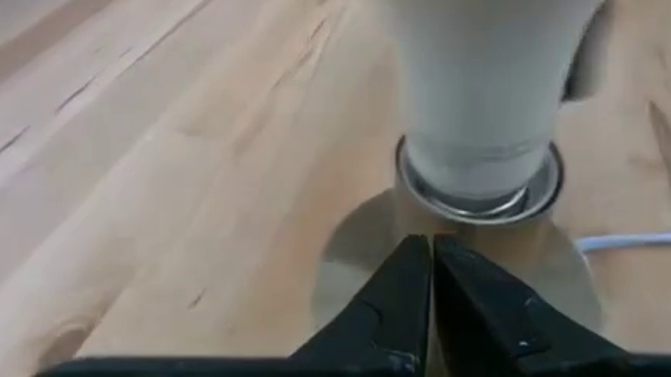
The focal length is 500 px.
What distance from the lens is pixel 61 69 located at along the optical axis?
0.30 meters

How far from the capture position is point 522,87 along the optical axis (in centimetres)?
8.8

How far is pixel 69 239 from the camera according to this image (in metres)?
0.22

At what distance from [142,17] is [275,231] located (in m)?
0.20

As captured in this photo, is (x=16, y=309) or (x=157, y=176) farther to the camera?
(x=157, y=176)

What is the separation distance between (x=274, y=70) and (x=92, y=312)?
0.15m

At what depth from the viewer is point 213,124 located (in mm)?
258

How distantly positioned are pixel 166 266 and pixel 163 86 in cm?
11.9

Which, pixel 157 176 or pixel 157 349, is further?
pixel 157 176

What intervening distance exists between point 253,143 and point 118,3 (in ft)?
0.58

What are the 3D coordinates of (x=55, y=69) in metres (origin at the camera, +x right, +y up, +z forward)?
(-0.159, 0.068, 0.301)

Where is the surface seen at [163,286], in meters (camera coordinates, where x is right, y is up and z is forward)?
(-0.064, -0.037, 0.199)

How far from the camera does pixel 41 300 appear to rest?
0.656ft

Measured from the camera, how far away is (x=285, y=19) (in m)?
0.32

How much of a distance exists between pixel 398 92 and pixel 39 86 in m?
0.20

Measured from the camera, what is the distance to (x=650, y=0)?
1.004 feet

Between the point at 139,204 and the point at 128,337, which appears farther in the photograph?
the point at 139,204

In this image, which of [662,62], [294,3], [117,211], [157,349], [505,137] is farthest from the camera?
[294,3]

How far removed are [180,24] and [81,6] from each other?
7.7cm

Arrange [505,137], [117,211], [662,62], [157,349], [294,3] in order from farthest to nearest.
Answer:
[294,3], [662,62], [117,211], [157,349], [505,137]

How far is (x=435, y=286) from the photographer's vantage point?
94mm

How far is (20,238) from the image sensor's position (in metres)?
0.22

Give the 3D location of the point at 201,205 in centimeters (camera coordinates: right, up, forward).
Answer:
(-5.7, -0.7, 22.3)
